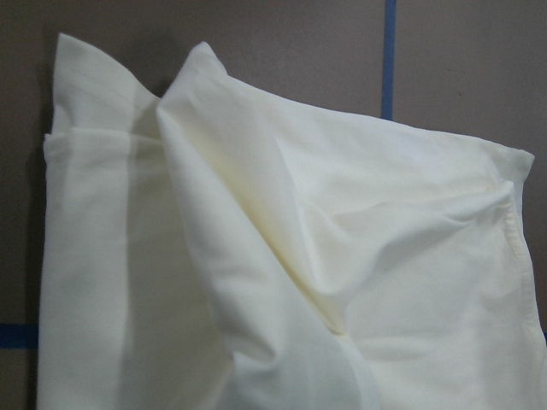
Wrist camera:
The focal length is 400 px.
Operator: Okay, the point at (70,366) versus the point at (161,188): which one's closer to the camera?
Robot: The point at (70,366).
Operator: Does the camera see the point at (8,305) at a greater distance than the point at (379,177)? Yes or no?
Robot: No.
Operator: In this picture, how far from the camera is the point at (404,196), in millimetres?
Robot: Approximately 258 millimetres.
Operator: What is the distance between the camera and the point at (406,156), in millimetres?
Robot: Approximately 263 millimetres.
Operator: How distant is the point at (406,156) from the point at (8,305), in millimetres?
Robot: Approximately 232 millimetres.
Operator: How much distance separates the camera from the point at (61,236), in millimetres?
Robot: Approximately 167 millimetres.
